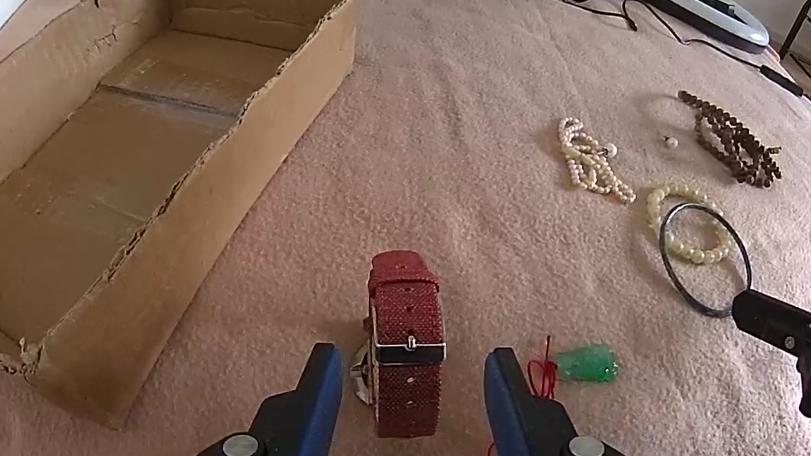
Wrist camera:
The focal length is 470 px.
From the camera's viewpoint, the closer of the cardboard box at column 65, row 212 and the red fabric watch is the red fabric watch.
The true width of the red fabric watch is 2.0 centimetres.
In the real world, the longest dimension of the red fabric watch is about 6.0 centimetres.
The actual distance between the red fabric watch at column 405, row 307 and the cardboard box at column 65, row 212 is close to 18.6 centimetres.
